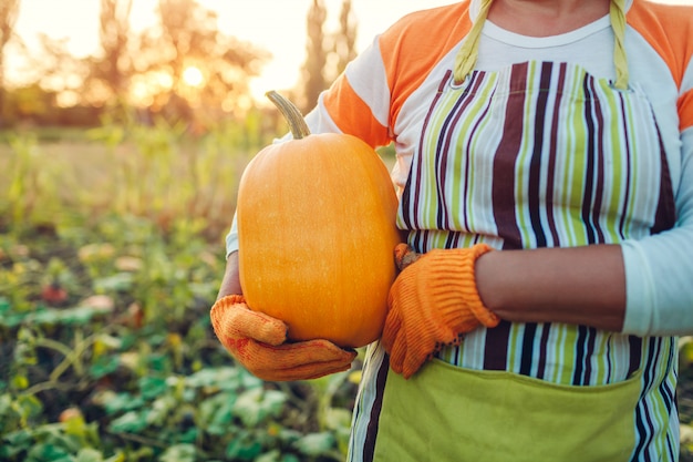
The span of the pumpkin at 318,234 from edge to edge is twenty centimetres.
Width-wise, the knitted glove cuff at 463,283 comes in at nine centimetres.
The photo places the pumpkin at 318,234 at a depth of one hundred eight centimetres.
